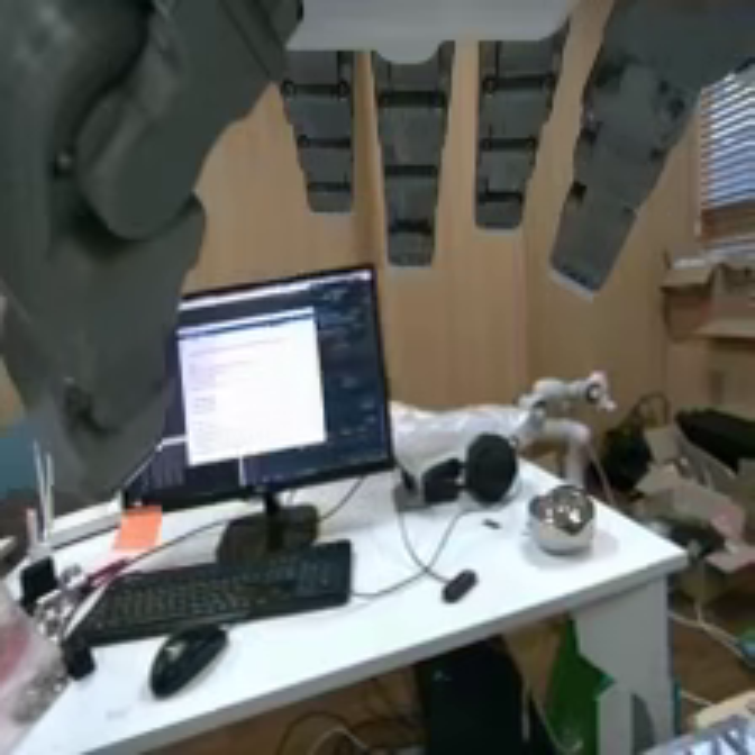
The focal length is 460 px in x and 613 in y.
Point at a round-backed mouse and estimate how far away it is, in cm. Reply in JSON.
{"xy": [190, 658], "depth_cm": 61.6}
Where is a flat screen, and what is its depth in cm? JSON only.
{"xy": [254, 389], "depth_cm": 93.6}
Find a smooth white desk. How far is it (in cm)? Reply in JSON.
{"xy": [379, 648], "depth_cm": 62.2}
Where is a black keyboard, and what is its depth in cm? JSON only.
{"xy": [220, 591], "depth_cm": 77.0}
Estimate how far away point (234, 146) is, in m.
2.419
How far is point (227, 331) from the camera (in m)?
0.936
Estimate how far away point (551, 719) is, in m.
1.240
